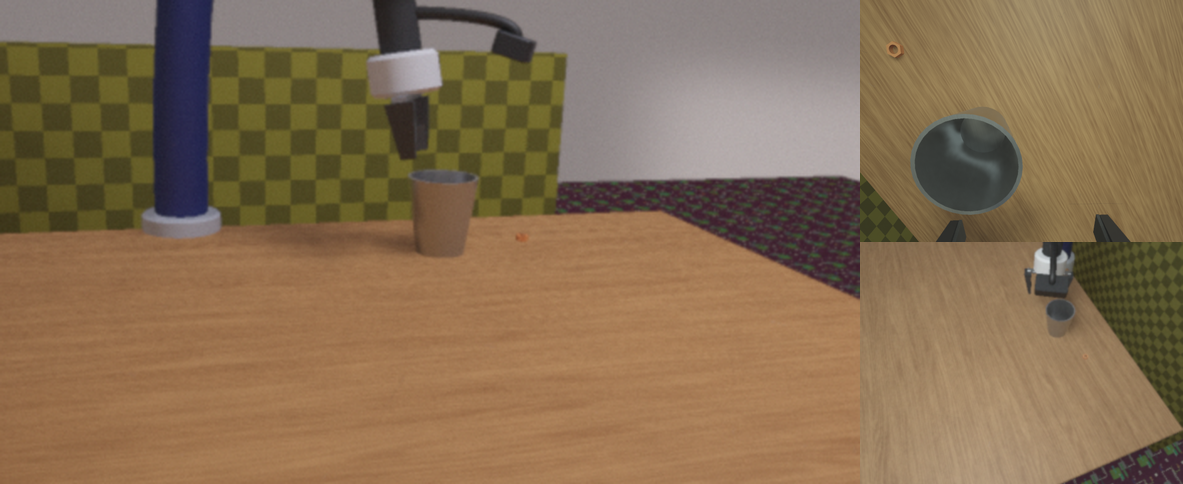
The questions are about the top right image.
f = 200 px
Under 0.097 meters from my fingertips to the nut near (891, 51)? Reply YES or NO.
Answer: NO
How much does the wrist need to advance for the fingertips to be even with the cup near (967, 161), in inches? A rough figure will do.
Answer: 3 inches
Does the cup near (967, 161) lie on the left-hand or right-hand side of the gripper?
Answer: left
